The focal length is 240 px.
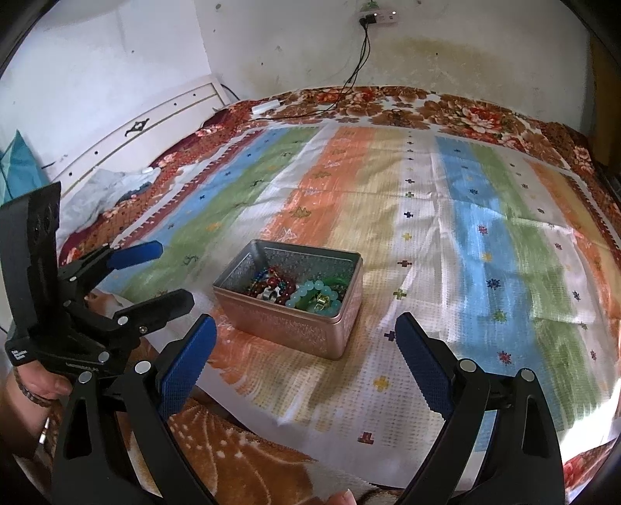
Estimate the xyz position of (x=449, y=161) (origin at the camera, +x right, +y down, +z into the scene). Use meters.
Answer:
(0.354, -0.237, 0.497)

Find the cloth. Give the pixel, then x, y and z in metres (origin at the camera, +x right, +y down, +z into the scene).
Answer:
[485, 241], at (0.291, -0.022, 0.316)

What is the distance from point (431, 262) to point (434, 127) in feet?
2.127

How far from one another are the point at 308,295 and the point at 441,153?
0.535m

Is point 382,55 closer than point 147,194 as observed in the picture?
No

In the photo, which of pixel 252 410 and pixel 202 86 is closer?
pixel 252 410

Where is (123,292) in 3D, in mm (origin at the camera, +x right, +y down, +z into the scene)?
(-343, 69, 336)

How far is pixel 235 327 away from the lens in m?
0.270

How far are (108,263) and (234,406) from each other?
0.549ft

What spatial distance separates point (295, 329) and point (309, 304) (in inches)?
3.00

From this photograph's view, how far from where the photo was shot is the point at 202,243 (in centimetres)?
39.8

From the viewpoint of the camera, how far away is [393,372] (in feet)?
0.644

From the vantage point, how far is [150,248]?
0.192 metres

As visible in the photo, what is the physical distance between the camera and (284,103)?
1.003m

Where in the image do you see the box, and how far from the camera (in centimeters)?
(289,299), 28.5 centimeters

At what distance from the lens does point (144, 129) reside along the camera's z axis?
2.599 ft

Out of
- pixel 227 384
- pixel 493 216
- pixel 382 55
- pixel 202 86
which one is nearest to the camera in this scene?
pixel 227 384

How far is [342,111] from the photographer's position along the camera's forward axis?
0.839 meters

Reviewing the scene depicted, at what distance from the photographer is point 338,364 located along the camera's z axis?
21.9cm
